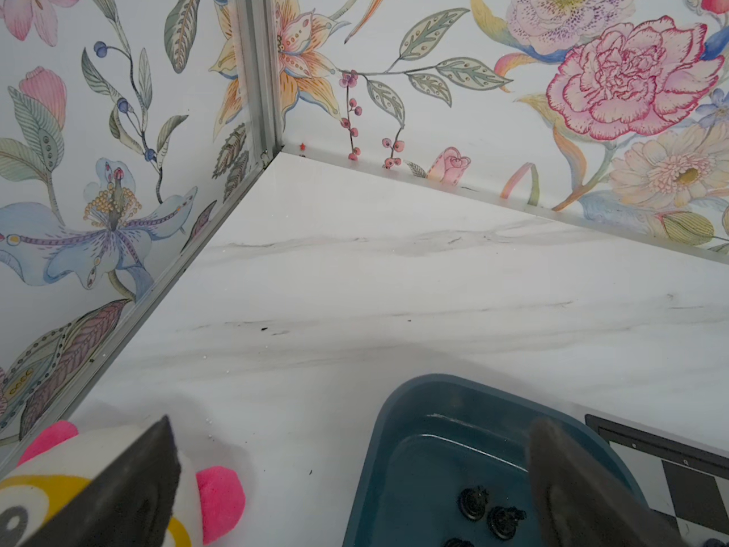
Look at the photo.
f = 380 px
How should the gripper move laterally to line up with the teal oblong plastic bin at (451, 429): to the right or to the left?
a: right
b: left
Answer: a
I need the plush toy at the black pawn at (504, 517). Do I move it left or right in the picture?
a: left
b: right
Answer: b
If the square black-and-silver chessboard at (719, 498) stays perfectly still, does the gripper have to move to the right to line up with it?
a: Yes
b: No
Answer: a
